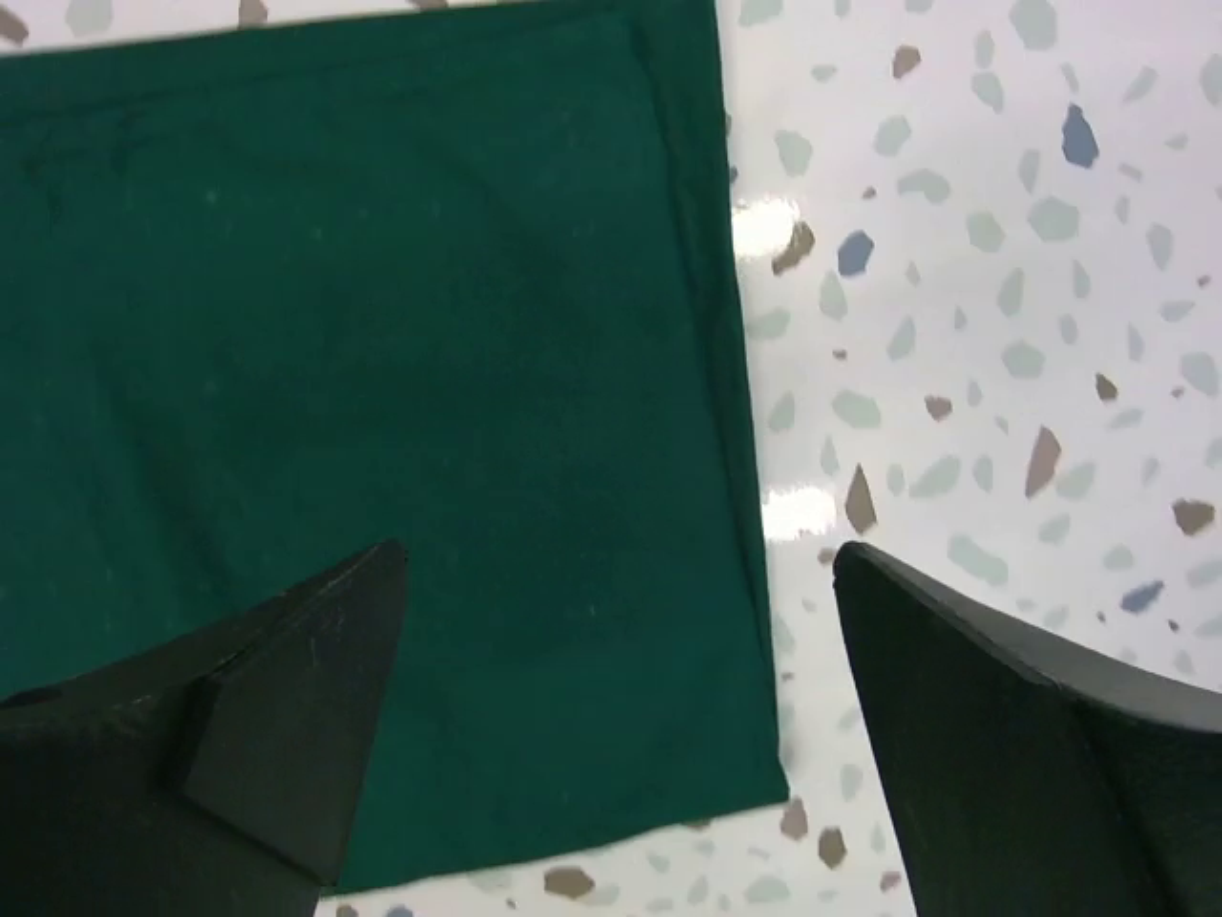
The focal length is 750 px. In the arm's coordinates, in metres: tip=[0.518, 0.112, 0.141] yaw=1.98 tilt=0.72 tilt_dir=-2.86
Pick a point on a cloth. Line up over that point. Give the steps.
Cloth: pixel (358, 281)
Going straight down, the gripper lands at: (585, 467)
Offset right in the image ≈ -0.074 m
Offset up in the image ≈ 0.064 m
Image right, in the arm's axes = (cos(yaw), sin(yaw)) = (cos(1.98), sin(1.98)) = (-0.398, 0.917)
Image up, in the arm's axes = (-sin(yaw), cos(yaw)) = (-0.917, -0.398)
Move = offset right · image right + offset up · image up = -0.074 · (-0.398, 0.917) + 0.064 · (-0.917, -0.398) = (-0.029, -0.093) m
Goal = tip + move = (0.518, 0.112) + (-0.029, -0.093) = (0.489, 0.019) m
Distance to move = √((-0.029)² + (-0.093)²) = 0.097 m
Lined up before the move (within 0.02 m)? 0.097 ≥ 0.02, so no
